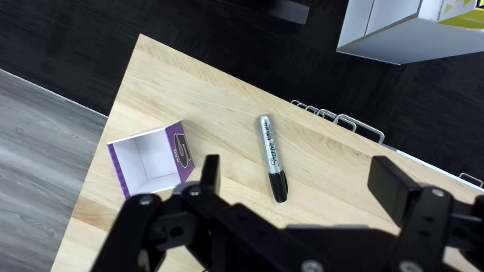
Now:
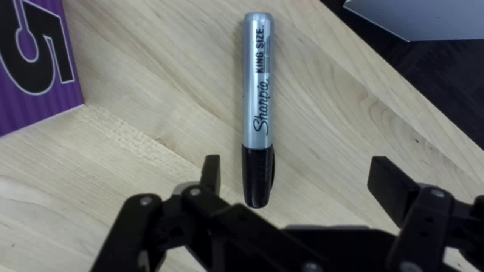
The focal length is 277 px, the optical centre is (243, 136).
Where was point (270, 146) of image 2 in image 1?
[281, 170]
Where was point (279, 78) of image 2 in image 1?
[279, 139]
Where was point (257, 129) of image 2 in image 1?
[273, 164]
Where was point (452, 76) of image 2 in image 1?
[448, 83]
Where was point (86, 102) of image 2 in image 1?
[195, 167]
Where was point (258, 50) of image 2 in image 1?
[266, 130]
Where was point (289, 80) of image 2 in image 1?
[284, 138]
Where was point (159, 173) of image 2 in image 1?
[231, 194]
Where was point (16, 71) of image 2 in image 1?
[181, 160]
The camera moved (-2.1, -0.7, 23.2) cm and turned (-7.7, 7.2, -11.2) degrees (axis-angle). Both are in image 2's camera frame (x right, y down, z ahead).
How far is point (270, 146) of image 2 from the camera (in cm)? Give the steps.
Same point in image 1: (281, 170)
Lens distortion: small
With the camera's turn undone = (281, 170) rotated by (7.7, -7.2, 11.2) degrees = (242, 136)
Parallax in x = 242 - 270 = -28 px
Pixels from centre = 242 - 243 = -1 px
Depth = (focal length * move right - pixels from centre * move ahead) / parallax = (277 * (-2.1) - (-1) * 23.2) / (-28) = (-581.7 - (-23.2)) / (-28) = -558.5 / (-28) = 19.9 cm
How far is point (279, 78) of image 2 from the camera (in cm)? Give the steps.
Same point in image 1: (279, 139)
Lens distortion: small
With the camera's turn undone = (279, 139) rotated by (7.7, -7.2, 11.2) degrees = (247, 105)
Parallax in x = 247 - 279 = -32 px
Pixels from centre = 247 - 243 = 4 px
Depth = (focal length * move right - pixels from centre * move ahead) / parallax = (277 * (-2.1) - 4 * 23.2) / (-32) = (-581.7 - 92.8) / (-32) = -674.5 / (-32) = 21.1 cm
